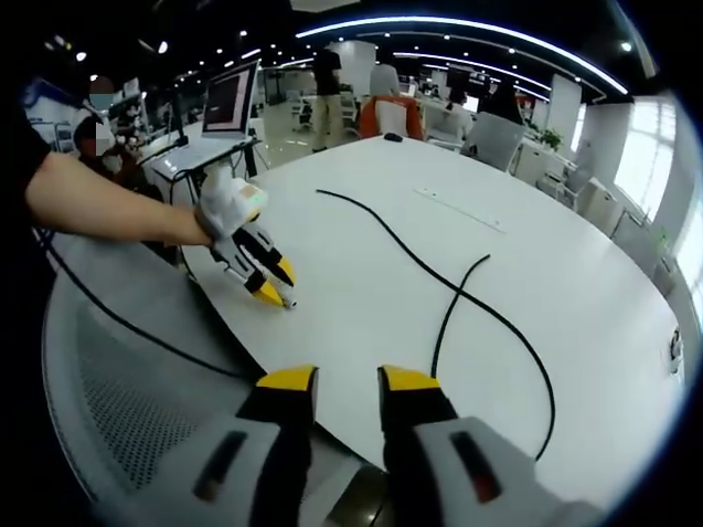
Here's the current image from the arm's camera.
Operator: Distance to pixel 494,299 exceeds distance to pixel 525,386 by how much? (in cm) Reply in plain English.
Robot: 11.7 cm.
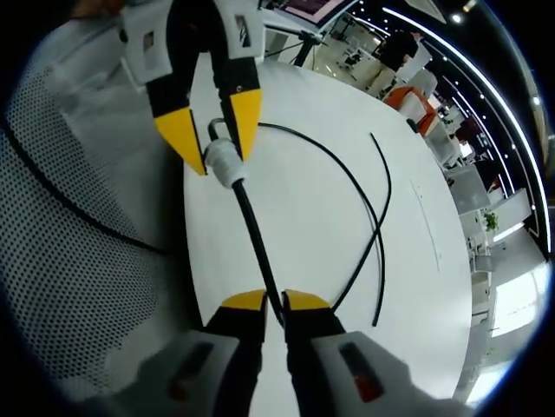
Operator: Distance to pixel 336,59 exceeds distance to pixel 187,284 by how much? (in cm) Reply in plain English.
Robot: 277.4 cm.
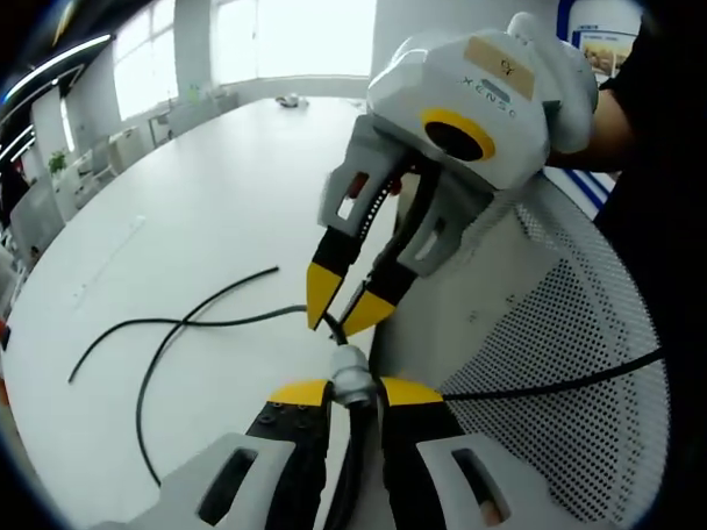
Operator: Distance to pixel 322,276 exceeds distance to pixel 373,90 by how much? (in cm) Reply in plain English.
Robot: 6.0 cm.
